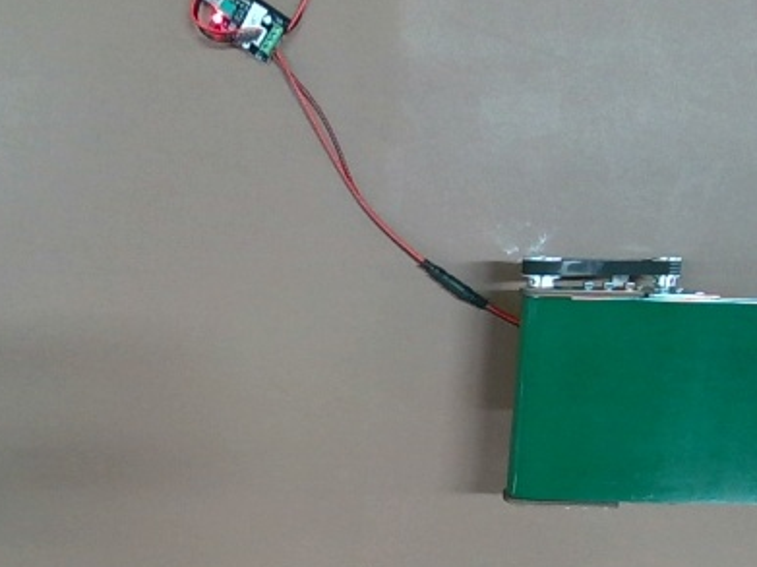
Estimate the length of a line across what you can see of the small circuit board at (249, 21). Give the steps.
Physical span ≈ 5.0 cm
Edge pixels: (219, 1), (278, 42)
Apparent span = √((278 − 219)² + (42 − 1)²) = 72 px
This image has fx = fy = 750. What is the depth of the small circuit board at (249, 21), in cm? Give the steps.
Distance from the camera = focal length × physical span ÷ apparent span = 750 × 5.0 ÷ 72 = 52.1 cm
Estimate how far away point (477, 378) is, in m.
0.600
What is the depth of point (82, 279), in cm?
58.6
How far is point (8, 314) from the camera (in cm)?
59.2
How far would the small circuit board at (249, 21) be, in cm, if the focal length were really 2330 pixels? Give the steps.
Distance from the camera = focal length × physical span ÷ apparent span = 2330 × 5.0 ÷ 72 = 161.8 cm
